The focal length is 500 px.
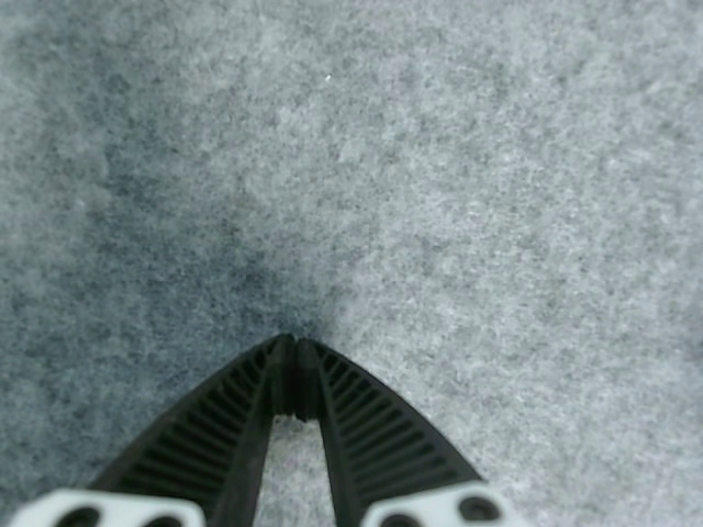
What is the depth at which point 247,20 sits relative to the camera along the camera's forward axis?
12.9cm

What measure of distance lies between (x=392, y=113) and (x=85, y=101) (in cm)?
7.8

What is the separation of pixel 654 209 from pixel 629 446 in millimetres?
62

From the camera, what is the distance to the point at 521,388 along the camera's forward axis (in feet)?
0.416

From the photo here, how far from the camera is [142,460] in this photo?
8.5cm

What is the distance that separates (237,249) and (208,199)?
0.015m

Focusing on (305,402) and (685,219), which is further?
(685,219)

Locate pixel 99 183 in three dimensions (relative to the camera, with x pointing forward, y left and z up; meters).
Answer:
(0.127, 0.062, 0.019)

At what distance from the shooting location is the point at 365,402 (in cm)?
10.0

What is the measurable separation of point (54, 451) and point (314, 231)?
8.4 cm

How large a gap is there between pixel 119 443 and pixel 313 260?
6.7cm

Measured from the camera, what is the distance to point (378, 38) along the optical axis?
0.128 meters

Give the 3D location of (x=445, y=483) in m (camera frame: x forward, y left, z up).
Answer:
(0.082, -0.017, -0.037)

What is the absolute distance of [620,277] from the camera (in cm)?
13.0

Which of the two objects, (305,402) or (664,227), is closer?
(305,402)

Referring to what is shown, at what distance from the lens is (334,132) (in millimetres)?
128

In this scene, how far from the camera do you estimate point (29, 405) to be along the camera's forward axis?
0.125 m

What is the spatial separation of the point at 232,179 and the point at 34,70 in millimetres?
57

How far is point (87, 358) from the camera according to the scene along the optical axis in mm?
125

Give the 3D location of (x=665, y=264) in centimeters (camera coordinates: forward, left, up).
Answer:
(13.0, -8.4, -0.2)
